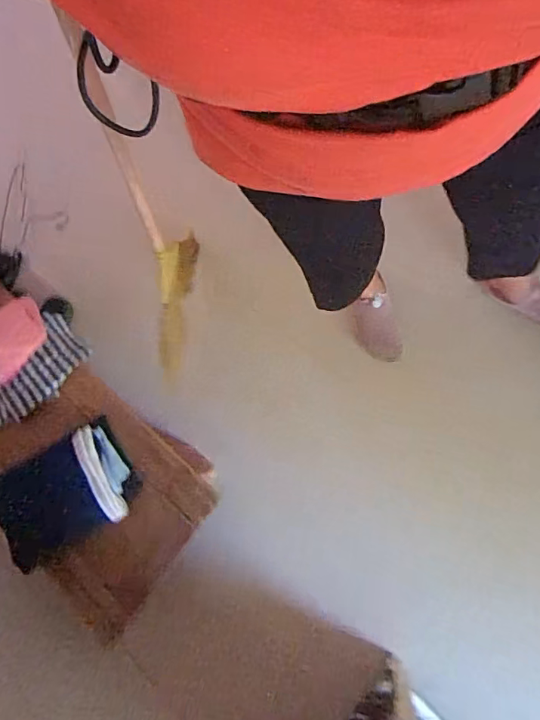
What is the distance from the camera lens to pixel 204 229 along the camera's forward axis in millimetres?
1293

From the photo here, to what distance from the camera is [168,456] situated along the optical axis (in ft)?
3.582

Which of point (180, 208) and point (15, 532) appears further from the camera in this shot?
point (180, 208)

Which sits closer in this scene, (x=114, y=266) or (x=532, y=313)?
(x=532, y=313)

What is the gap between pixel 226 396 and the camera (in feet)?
4.256

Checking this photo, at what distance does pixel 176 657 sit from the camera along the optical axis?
1072mm

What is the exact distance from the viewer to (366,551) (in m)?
1.214

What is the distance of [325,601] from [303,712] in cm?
19.3

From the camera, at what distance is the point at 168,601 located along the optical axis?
110.6cm

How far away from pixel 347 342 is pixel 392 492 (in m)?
0.387

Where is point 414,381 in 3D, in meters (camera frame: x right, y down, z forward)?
(0.379, 0.051, 1.313)

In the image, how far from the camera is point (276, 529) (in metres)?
1.220

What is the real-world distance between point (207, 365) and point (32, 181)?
0.877 m

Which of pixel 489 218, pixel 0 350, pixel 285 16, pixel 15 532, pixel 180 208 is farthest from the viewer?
pixel 180 208

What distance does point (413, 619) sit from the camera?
116.0 centimetres

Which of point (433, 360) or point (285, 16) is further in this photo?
point (433, 360)

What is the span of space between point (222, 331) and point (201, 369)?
11.7 cm

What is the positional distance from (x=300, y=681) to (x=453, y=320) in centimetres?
86.5

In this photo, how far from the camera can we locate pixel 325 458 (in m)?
1.292

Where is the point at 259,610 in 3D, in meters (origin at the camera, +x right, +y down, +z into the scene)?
(-0.023, 0.520, 1.128)

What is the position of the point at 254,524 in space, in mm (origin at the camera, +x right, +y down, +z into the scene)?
(-35, 375, 1215)

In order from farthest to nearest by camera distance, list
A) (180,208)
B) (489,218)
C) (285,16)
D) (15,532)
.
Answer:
(180,208)
(15,532)
(489,218)
(285,16)

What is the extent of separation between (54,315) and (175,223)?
0.380 m
